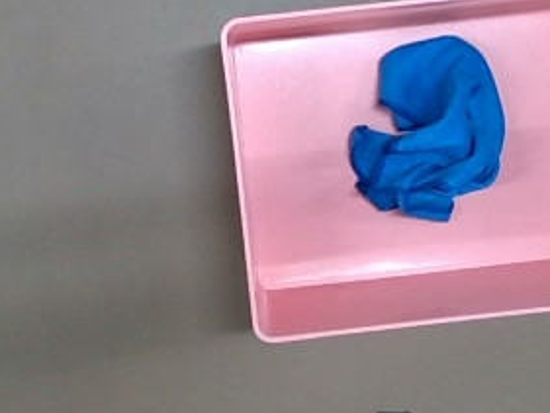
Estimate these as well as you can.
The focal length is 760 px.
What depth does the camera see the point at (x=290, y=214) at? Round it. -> 66 centimetres
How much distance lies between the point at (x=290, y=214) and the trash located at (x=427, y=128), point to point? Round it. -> 14 centimetres
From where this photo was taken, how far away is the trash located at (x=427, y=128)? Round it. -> 59 centimetres
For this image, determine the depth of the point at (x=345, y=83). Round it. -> 64 centimetres
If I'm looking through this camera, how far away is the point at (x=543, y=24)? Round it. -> 64 centimetres
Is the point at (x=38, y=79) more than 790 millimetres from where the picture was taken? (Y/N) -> N
